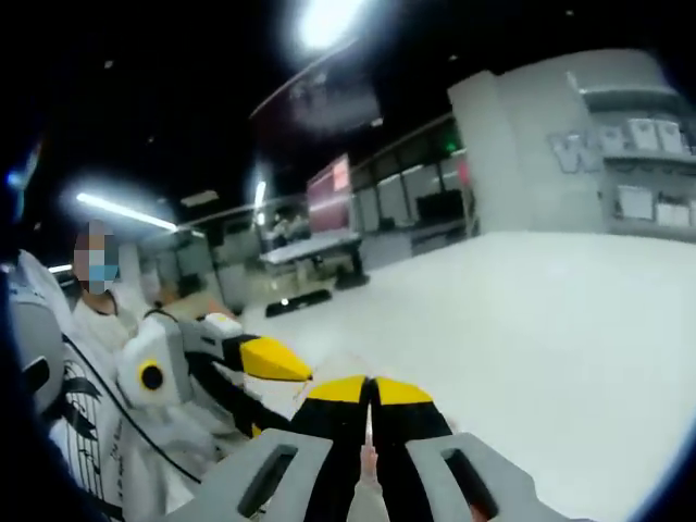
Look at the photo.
### Check whether the distance from the camera to the spot at (x=397, y=253) exceeds 2 m.
Yes.

### distance camera the spot at (x=513, y=137)
I need it in m. Digits only.
1.80

### The spot at (x=485, y=209) and the spot at (x=439, y=159): which of them is farther from the lens?
spot at (x=439, y=159)

